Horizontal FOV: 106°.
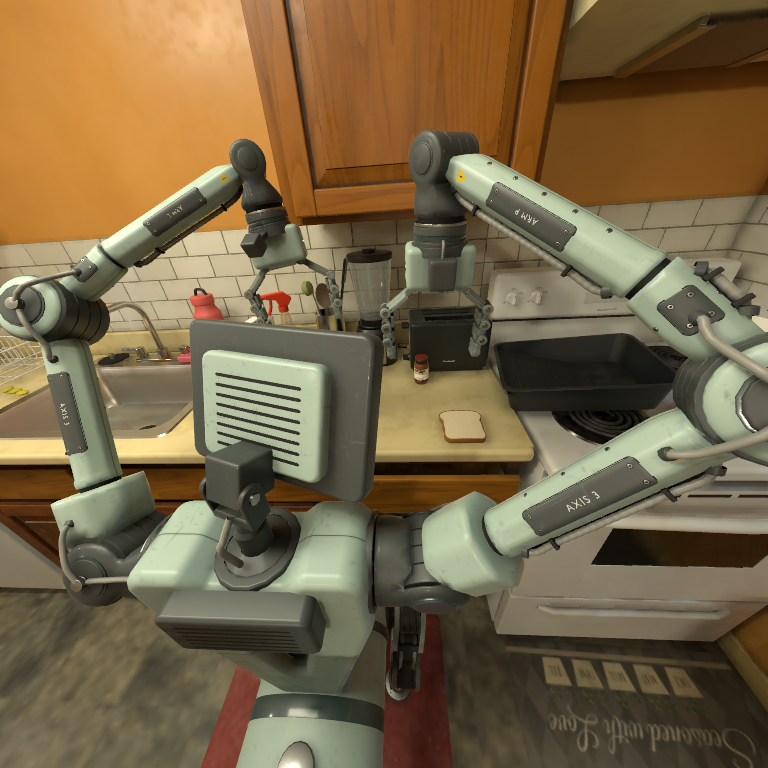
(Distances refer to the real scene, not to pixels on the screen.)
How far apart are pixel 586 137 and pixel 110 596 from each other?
4.737 ft

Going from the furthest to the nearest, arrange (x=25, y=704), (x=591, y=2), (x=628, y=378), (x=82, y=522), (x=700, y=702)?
(x=25, y=704) > (x=700, y=702) > (x=628, y=378) > (x=591, y=2) > (x=82, y=522)

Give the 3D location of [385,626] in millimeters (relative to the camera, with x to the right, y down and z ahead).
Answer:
(3, 562, 663)

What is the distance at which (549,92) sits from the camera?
56.3 cm

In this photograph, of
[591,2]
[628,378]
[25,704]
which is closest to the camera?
[591,2]

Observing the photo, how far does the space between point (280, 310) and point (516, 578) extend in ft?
3.218

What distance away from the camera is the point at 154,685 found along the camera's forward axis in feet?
3.368

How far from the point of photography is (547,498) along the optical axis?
0.269 meters

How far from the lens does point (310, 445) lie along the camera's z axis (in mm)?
300

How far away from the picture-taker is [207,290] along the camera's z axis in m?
1.125

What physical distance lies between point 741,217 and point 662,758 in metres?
1.656

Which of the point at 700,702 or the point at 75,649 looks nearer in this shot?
the point at 700,702

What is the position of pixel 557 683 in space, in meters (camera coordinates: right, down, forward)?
(0.586, 1.012, 0.967)

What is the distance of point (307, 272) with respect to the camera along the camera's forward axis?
107.3cm

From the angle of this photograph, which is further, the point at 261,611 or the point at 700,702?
the point at 700,702

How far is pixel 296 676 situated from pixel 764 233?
5.442 ft

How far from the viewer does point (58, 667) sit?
3.557ft

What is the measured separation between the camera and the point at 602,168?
0.875m

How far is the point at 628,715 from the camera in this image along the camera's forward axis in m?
0.899

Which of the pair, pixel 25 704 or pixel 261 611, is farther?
pixel 25 704

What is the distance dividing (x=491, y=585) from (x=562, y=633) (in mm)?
1141

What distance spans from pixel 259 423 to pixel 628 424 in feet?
2.665

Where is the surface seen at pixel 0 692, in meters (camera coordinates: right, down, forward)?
(-1.386, 1.115, 1.035)
